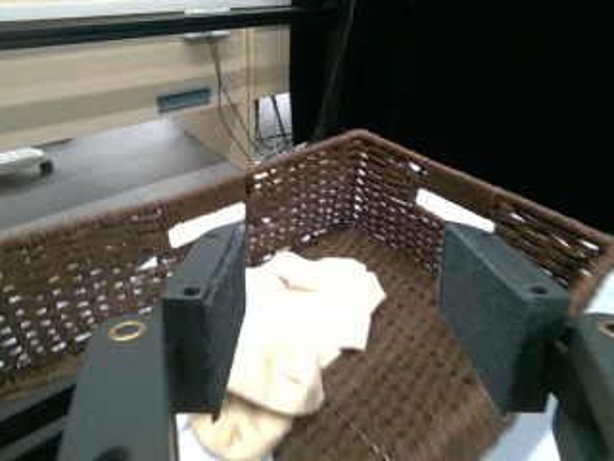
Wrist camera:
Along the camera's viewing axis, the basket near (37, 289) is 290 millimeters out.
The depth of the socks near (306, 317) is 362 millimeters.
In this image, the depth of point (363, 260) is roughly 448 millimeters.
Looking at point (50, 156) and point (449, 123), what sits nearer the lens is point (449, 123).
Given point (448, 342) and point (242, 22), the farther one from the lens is point (242, 22).
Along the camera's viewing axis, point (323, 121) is 1576 millimeters out.
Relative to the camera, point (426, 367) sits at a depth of 341 millimeters.
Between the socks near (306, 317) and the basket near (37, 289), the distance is 206 millimeters.
